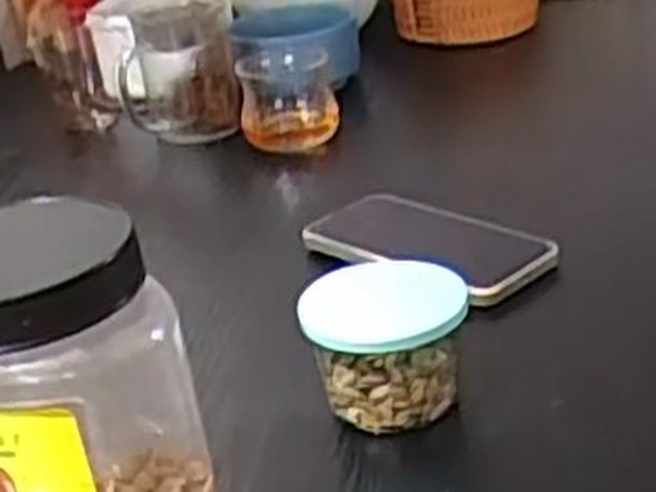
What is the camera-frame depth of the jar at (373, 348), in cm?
57.9
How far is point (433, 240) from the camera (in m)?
0.727
